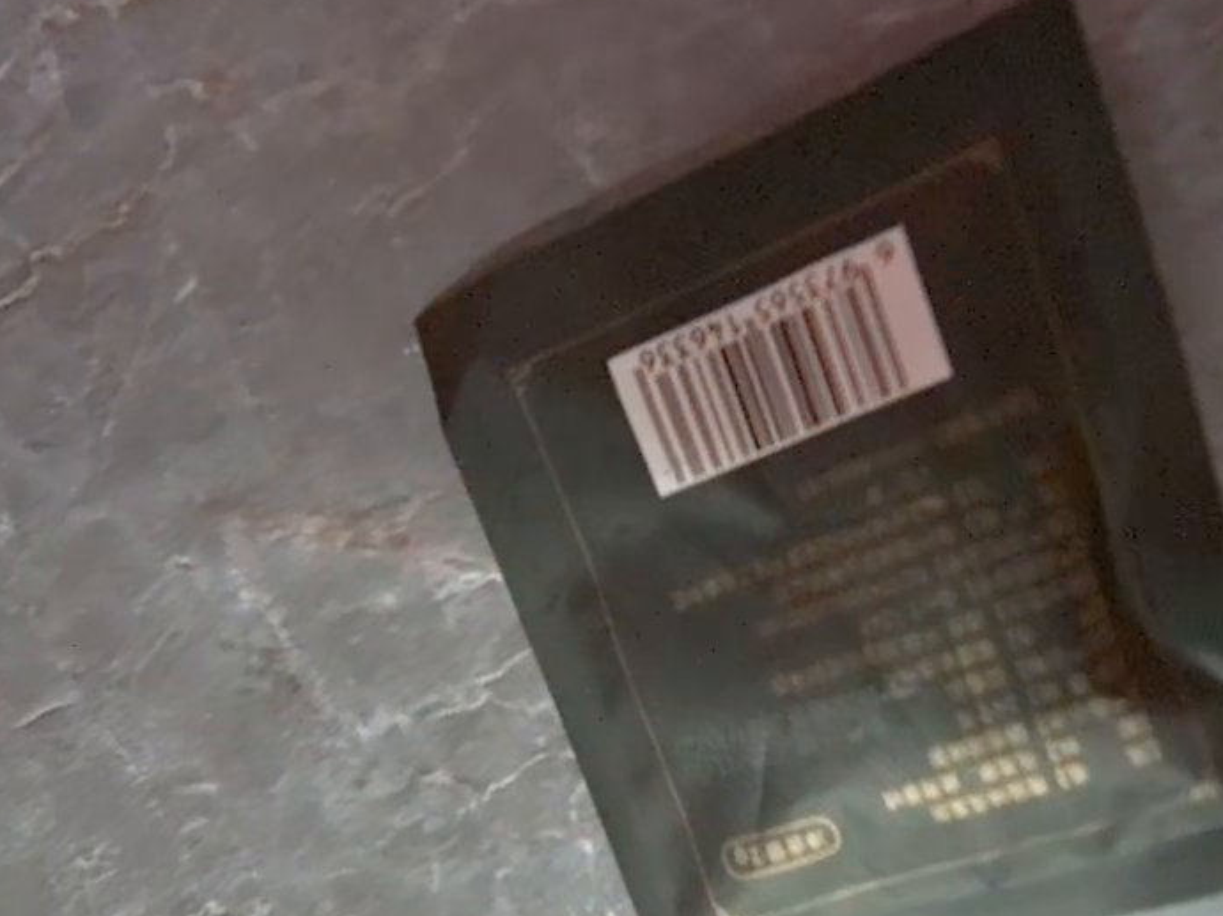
How much length does the white barcode label have, in cm?
Answer:
Roughly 3.6 centimeters
